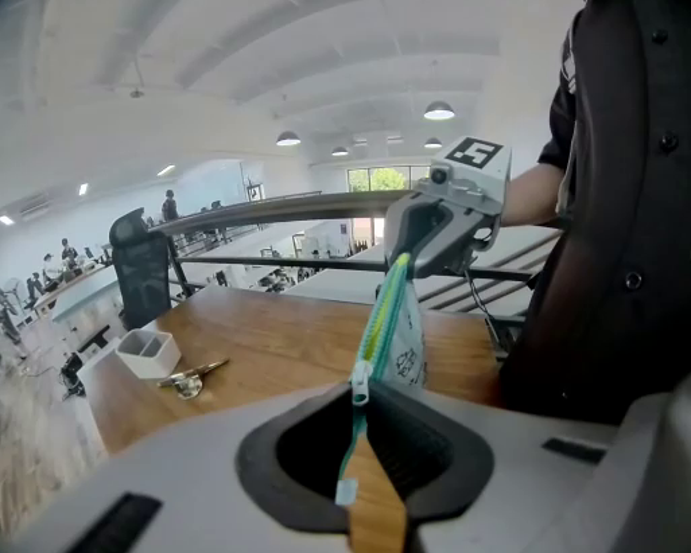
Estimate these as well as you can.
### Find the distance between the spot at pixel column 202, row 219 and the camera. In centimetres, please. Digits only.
82.7

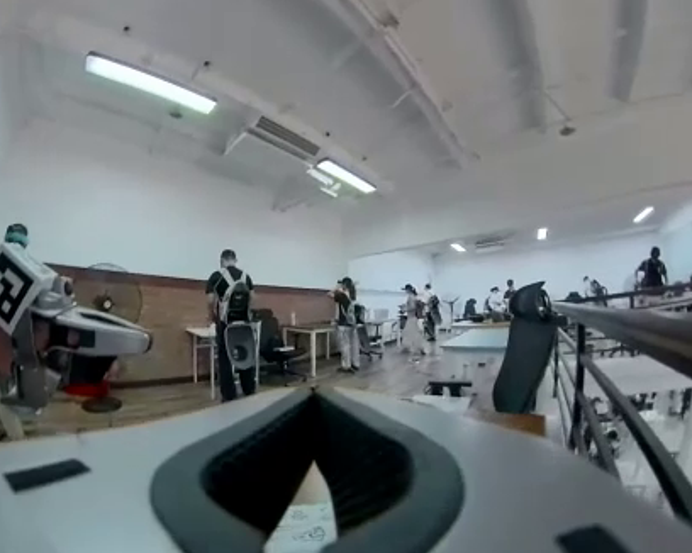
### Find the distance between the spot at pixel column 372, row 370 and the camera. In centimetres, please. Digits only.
416.9

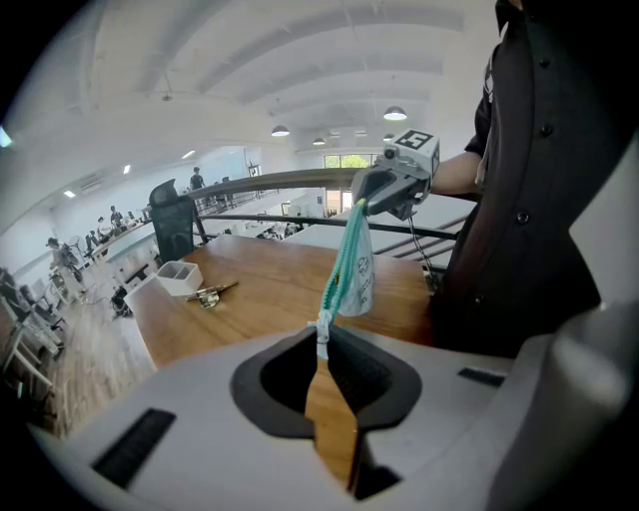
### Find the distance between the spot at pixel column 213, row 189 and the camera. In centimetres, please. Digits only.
83.1

